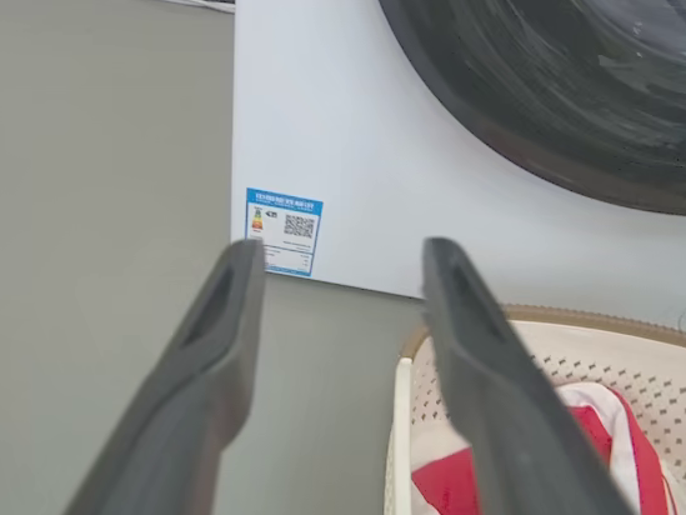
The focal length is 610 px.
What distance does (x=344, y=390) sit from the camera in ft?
1.970

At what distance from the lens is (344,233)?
0.604 m

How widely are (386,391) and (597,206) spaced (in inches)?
10.24

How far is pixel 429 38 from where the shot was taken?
1.314ft

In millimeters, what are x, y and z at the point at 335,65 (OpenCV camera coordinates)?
(-6, -148, 460)

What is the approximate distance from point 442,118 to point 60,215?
0.450 meters

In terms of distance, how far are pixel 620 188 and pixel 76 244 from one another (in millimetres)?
538

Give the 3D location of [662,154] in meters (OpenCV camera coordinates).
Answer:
(0.226, -0.073, 0.422)

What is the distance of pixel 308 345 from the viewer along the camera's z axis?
63.4 cm

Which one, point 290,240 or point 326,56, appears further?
point 290,240

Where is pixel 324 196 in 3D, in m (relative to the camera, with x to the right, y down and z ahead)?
(-0.018, -0.058, 0.573)

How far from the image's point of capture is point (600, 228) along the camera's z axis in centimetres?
52.5

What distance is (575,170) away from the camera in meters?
0.441

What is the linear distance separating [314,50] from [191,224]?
1.034 ft

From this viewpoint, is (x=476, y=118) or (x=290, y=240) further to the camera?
(x=290, y=240)

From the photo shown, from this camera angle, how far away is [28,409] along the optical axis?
531 millimetres

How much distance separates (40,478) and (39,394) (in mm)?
78

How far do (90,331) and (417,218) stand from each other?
331 millimetres

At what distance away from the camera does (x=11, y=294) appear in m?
0.610

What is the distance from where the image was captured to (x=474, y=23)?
38.7 centimetres
